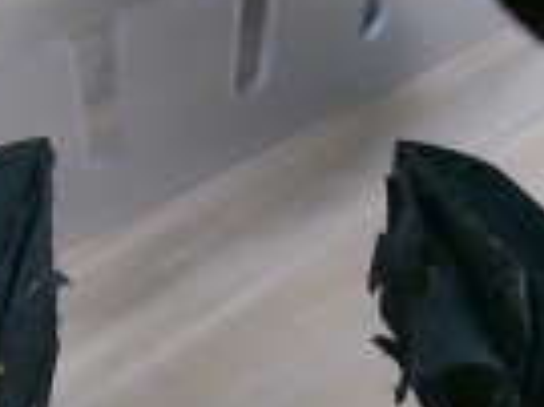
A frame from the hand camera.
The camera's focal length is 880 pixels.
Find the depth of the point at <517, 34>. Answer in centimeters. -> 28.2 centimeters.
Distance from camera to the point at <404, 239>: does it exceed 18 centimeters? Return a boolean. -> False
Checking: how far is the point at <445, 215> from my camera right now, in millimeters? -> 99 millimeters.
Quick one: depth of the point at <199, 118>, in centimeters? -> 20.3 centimeters.
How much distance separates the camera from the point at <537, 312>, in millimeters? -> 79 millimeters.
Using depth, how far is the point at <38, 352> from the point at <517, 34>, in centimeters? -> 22.3 centimeters.
